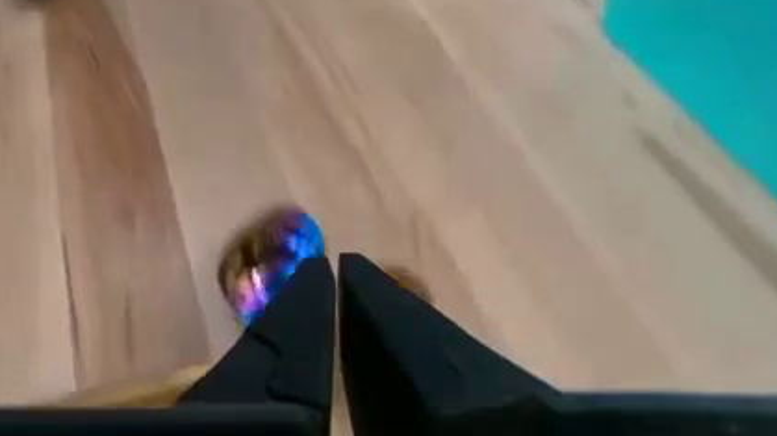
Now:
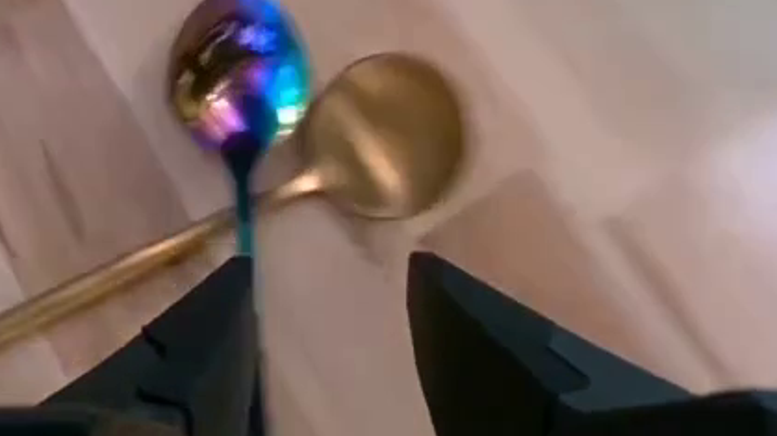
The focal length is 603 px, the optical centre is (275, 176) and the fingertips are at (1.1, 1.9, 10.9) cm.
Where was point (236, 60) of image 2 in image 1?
[277, 255]
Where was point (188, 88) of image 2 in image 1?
[237, 266]
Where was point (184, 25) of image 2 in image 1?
[247, 226]
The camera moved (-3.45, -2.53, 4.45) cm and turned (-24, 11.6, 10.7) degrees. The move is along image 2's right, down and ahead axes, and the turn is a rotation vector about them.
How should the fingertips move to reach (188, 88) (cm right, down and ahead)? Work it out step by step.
Match in image 1: (237, 266)
Lens distortion: small
Without the rotation = (237, 266) rotated by (24, -11.6, -10.7) degrees = (101, 26)
Shift in x = 101 - 188 = -87 px
Pixels from centre = 101 - 275 = -174 px
Depth = (focal length × move right - pixels from centre × move ahead) / shift = (603 × (-3.45) - (-174) × 4.45) / (-87) = (-2080.35 - (-774.3)) / (-87) = -1306.05 / (-87) = 15.0 cm
Right of the camera = (x - centre x) × depth / focal length = (188 - 275) × 15.0 / 603 = -2.2 cm
Down from the camera = (y - centre y) × depth / focal length = (88 - 176) × 15.0 / 603 = -2.2 cm
Offset = (right, down, depth) - fingertips = (-2.2, -2.2, 15.0) - (1.1, 1.9, 10.9) = (-3.3, -4.1, 4.1) cm
Between the fingers? no
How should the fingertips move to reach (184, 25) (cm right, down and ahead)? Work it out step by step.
Match in image 1: (247, 226)
Lens distortion: small
Without the rotation = (247, 226) rotated by (24, -11.6, -10.7) degrees = (101, -19)
Shift in x = 101 - 184 = -83 px
Pixels from centre = 101 - 275 = -174 px
Depth = (focal length × move right - pixels from centre × move ahead) / shift = (603 × (-3.45) - (-174) × 4.45) / (-83) = (-2080.35 - (-774.3)) / (-83) = -1306.05 / (-83) = 15.7 cm
Right of the camera = (x - centre x) × depth / focal length = (184 - 275) × 15.7 / 603 = -2.4 cm
Down from the camera = (y - centre y) × depth / focal length = (25 - 176) × 15.7 / 603 = -3.9 cm
Offset = (right, down, depth) - fingertips = (-2.4, -3.9, 15.7) - (1.1, 1.9, 10.9) = (-3.5, -5.8, 4.8) cm
Between the fingers? no
